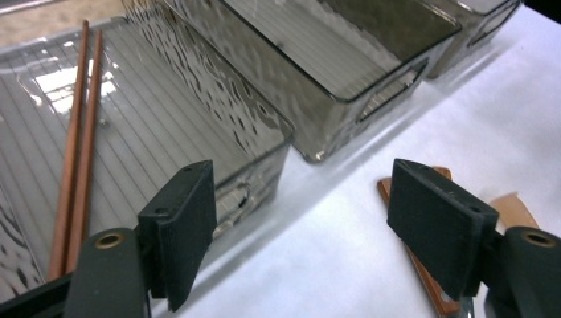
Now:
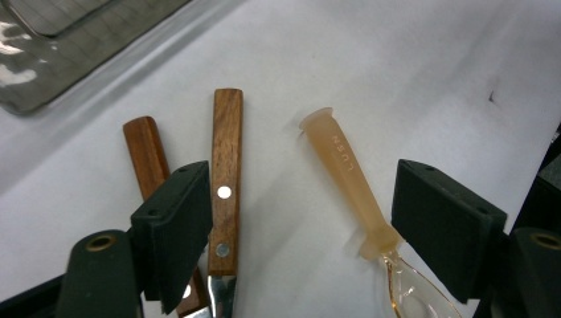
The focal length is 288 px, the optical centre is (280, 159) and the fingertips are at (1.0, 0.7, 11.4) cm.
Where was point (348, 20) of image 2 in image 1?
[504, 130]
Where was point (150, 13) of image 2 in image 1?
[382, 109]
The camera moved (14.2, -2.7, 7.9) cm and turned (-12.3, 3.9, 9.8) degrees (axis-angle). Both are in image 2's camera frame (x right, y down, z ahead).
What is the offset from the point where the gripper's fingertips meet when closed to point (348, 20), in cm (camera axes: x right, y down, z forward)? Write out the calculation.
In image 1: (504, 130)
Lens distortion: small
Corrected for the turn = (504, 130) rotated by (12.3, -3.9, -9.8) degrees = (473, 31)
Disparity in x = 473 - 348 = 125 px
Pixels from centre = 473 - 280 = 193 px
Depth = (focal length * move right - pixels from centre * move ahead) / disparity = (288 * 14.2 - 193 * 7.9) / 125 = (4089.6 - 1524.7) / 125 = 2564.9 / 125 = 20.5 cm
Right of the camera = (x - centre x) * depth / focal length = (348 - 280) * 20.5 / 288 = 4.8 cm
Down from the camera = (y - centre y) * depth / focal length = (20 - 159) * 20.5 / 288 = -9.9 cm
From the fingertips = (right, down, depth) - fingertips = (4.8, -9.9, 20.5) - (1.0, 0.7, 11.4) = (3.8, -10.6, 9.1) cm
Between the fingers? no
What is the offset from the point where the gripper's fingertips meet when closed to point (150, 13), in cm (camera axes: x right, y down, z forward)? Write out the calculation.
In image 1: (382, 109)
Lens distortion: small
Corrected for the turn = (382, 109) rotated by (12.3, -3.9, -9.8) degrees = (351, 28)
Disparity in x = 351 - 150 = 201 px
Pixels from centre = 351 - 280 = 71 px
Depth = (focal length * move right - pixels from centre * move ahead) / disparity = (288 * 14.2 - 71 * 7.9) / 201 = (4089.6 - 560.9) / 201 = 3528.7 / 201 = 17.6 cm
Right of the camera = (x - centre x) * depth / focal length = (150 - 280) * 17.6 / 288 = -7.9 cm
Down from the camera = (y - centre y) * depth / focal length = (13 - 159) * 17.6 / 288 = -8.9 cm
From the fingertips = (right, down, depth) - fingertips = (-7.9, -8.9, 17.6) - (1.0, 0.7, 11.4) = (-8.9, -9.6, 6.2) cm
Between the fingers? no
